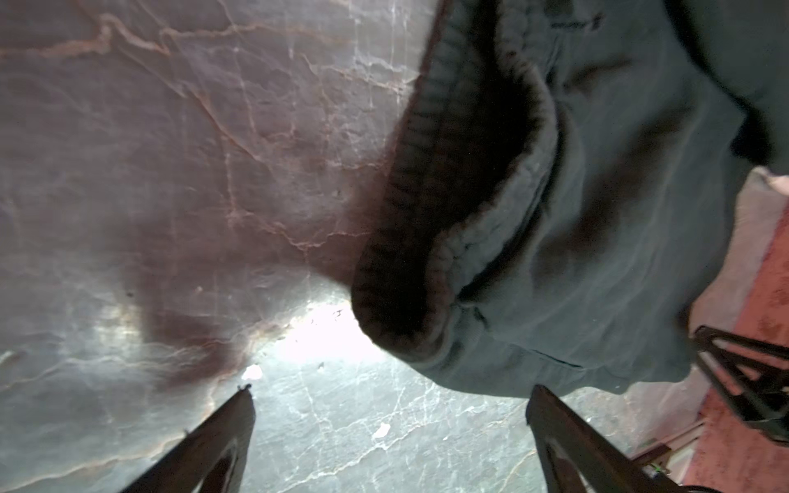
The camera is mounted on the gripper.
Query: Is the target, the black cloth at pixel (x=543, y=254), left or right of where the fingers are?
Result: Right.
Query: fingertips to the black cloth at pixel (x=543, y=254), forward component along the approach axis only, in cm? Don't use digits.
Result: Six centimetres.
